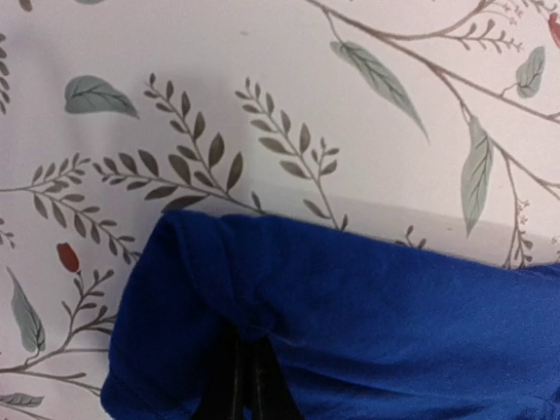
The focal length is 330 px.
If the camera panned right, would the blue cloth at [388, 331]'s distance from the centre of the view grow? No.
Starting at the middle of the photo, does the path to the blue cloth at [388, 331] head away from or towards the right border? Towards.
